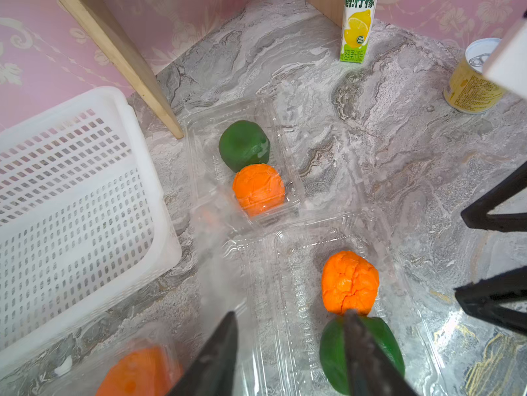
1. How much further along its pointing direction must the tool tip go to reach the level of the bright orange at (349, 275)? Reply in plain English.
Approximately 10.5 centimetres.
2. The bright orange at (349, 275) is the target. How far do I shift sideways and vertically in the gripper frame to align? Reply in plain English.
Aligning the claw with the bright orange at (349, 275) in gripper coordinates takes 6.0 centimetres to the right and 8.4 centimetres down.
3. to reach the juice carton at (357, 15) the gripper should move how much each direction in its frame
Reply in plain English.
Roughly 10.5 centimetres to the right, 16.5 centimetres up and 36.4 centimetres forward.
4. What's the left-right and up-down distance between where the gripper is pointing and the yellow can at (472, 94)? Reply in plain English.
26.3 centimetres to the right and 6.4 centimetres up, roughly.
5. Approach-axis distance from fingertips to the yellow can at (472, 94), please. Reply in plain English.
28.5 centimetres or so.
